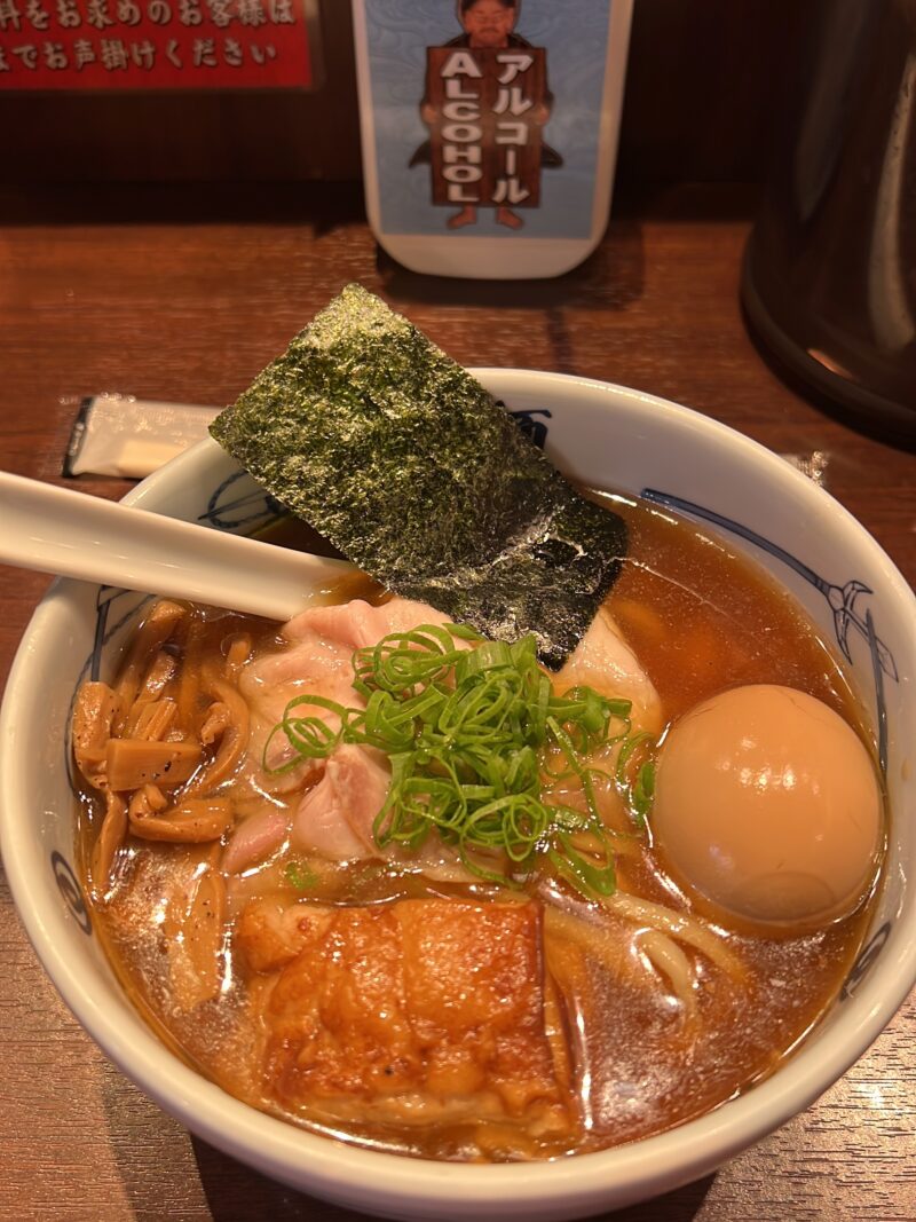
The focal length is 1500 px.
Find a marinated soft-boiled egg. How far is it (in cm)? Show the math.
Pixel: (770, 806)
Edges: (701, 704), (841, 914)
Size in the image = sqrt((841 - 701)^2 + (914 - 704)^2) = 252 px
Actual size ≈ 5.0 cm
Depth = focal length * actual size / size in the image = 1500 * 5.0 / 252 = 29.8 cm
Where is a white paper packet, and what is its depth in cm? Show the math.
Pixel: (132, 435)
Edges: (68, 448), (218, 415)
Size in the image = sqrt((218 - 68)^2 + (448 - 415)^2) = 154 px
Actual size ≈ 4.1 cm
Depth = focal length * actual size / size in the image = 1500 * 4.1 / 154 = 39.9 cm
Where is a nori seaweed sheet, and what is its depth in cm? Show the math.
Pixel: (423, 479)
Edges: (273, 362), (595, 612)
Size in the image = sqrt((595 - 273)^2 + (612 - 362)^2) = 408 px
Actual size ≈ 9.2 cm
Depth = focal length * actual size / size in the image = 1500 * 9.2 / 408 = 33.8 cm
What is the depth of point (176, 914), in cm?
30.0
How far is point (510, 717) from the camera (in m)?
0.307
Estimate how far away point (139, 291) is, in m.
0.450
